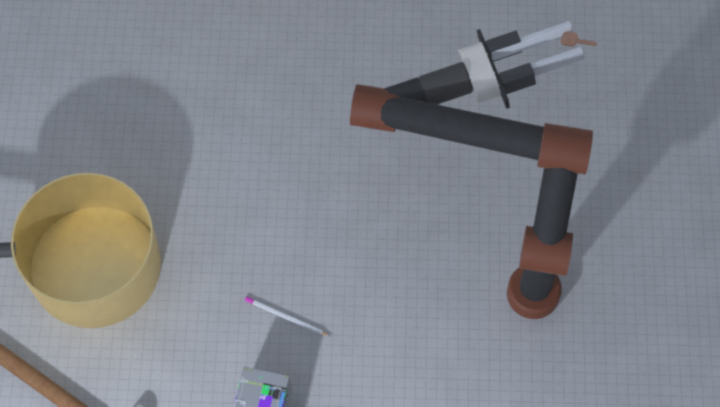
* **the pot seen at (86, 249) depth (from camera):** 7 ft
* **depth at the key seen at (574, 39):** 7 ft
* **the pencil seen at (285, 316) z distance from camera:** 7 ft
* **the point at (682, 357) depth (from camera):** 7 ft
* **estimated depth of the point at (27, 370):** 7 ft
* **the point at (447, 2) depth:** 8 ft
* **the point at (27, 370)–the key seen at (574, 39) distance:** 3 ft
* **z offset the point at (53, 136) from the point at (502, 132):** 1 ft
